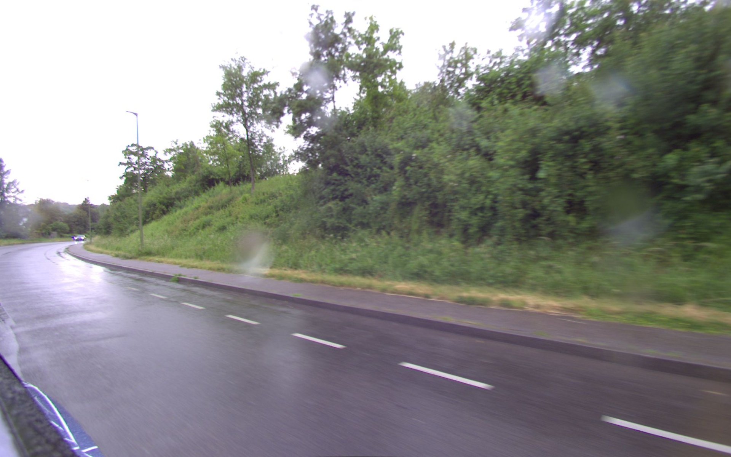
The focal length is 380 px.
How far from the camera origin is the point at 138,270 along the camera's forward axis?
15.4 metres

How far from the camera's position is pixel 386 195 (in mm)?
12610

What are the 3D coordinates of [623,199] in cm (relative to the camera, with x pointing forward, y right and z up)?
(785, 545, 56)

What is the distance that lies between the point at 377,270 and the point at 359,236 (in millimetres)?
2633

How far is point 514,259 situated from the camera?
8.12m

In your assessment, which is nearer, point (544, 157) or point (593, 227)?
point (593, 227)

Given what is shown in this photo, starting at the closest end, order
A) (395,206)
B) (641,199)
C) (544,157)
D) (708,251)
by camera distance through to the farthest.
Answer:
(708,251), (641,199), (544,157), (395,206)

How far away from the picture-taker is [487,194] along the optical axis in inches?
385

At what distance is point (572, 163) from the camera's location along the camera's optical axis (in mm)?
8644

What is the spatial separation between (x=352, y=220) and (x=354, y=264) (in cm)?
287

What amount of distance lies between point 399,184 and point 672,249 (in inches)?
316

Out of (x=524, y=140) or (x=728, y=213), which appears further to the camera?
(x=524, y=140)

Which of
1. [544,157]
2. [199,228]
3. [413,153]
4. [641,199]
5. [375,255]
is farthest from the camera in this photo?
[199,228]

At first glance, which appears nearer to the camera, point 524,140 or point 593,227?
point 593,227

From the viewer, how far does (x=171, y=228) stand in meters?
28.4

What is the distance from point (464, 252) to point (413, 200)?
2.75 meters

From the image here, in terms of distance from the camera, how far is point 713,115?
263 inches

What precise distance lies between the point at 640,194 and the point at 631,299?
9.62 feet

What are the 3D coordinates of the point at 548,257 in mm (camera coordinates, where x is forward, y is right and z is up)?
(8275, 4110, -632)

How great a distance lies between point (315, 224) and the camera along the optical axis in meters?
14.1

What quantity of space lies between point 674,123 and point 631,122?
0.74 metres

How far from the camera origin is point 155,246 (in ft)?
79.4

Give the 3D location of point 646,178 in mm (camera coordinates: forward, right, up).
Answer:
(8215, 6203, 1028)
